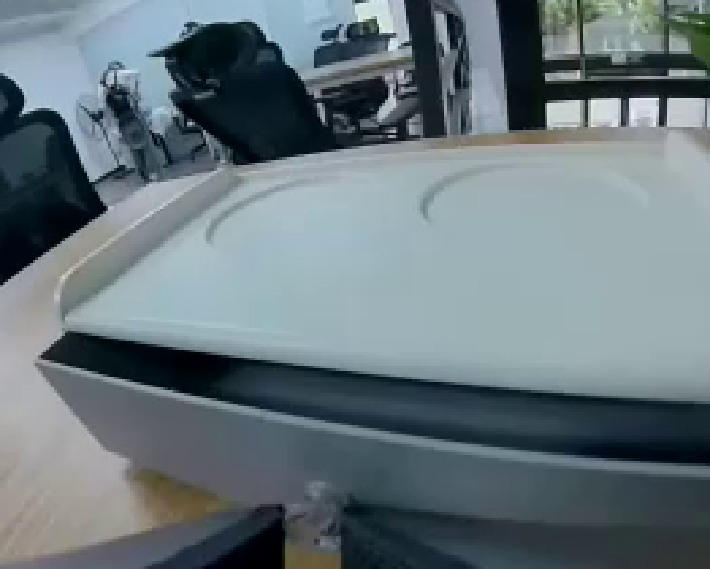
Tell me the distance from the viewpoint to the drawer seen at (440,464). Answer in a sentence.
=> In this image, the depth of the drawer seen at (440,464) is roughly 9.9 cm.
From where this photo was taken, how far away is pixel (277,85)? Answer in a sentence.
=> Seen from the camera, pixel (277,85) lies at a depth of 101.5 cm.
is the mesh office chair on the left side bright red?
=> No, the chair on the left is black.
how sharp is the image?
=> It's fairly soft and blurry overall, with little fine detail.
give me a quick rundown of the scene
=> A pale box-like unit with a slightly open front sits on a wooden surface, with two dark gripper fingers near a clear knob at the bottom. Behind it is an office space with black chairs, a desk and a standing fan. Greenery shows through a window at upper right.
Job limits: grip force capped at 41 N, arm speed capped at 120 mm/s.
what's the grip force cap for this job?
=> 41 N
